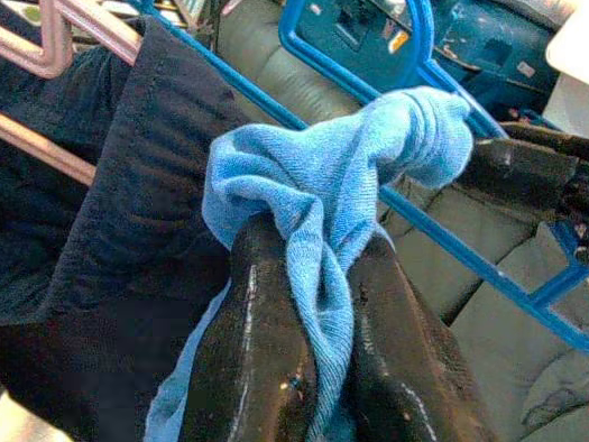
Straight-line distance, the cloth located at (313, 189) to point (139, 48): 9.8 centimetres.
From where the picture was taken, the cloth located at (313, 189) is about 8.1 centimetres away.
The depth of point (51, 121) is 17.2 centimetres.
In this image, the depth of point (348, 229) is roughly 7.4 centimetres.
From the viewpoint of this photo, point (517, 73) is 74.5 centimetres away.
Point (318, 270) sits 6.8 centimetres from the camera.
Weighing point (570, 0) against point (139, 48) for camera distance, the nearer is point (139, 48).
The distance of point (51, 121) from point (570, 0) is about 82.3 centimetres.
